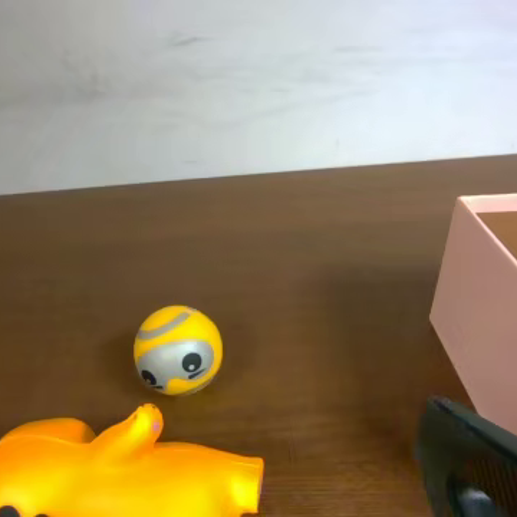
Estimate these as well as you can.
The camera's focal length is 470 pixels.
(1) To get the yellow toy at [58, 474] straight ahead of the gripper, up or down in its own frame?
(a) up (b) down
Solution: b
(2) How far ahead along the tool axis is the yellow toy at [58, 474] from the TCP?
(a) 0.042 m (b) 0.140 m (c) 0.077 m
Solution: c
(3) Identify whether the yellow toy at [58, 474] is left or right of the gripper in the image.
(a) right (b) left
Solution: b
